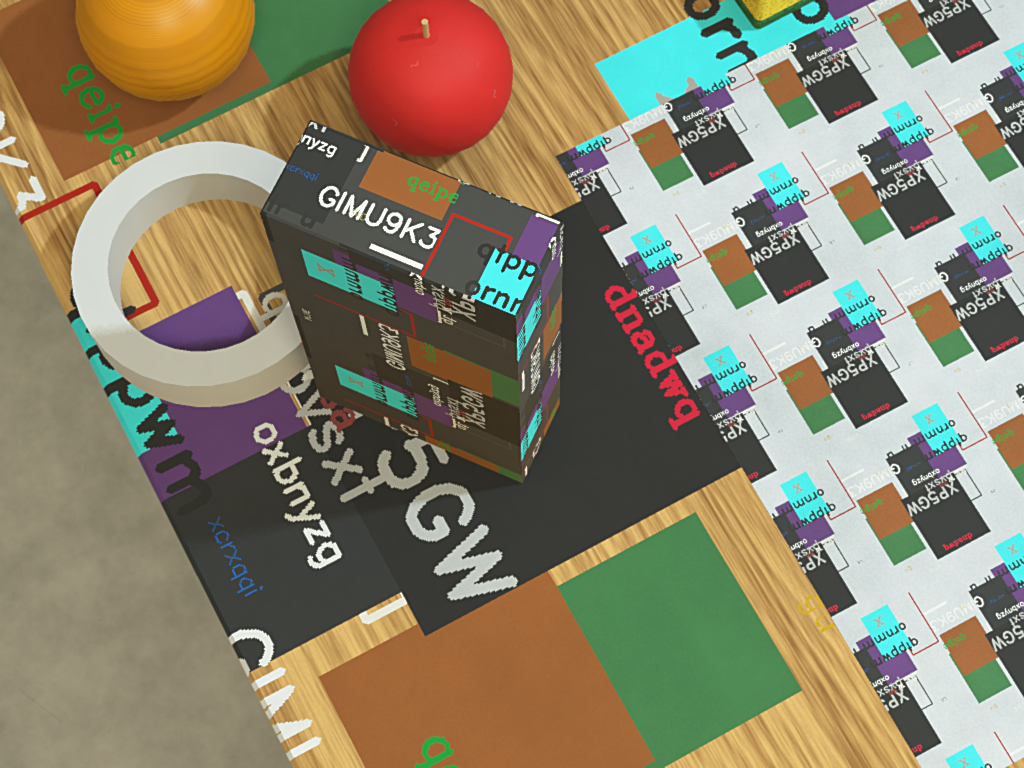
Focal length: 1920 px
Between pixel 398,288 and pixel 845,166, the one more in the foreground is pixel 398,288.
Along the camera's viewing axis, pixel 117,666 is 168.1 cm out.
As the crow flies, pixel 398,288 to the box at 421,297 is 0.8 cm.
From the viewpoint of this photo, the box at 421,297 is 60.2 cm away.
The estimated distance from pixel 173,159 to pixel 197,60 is 4.1 cm.
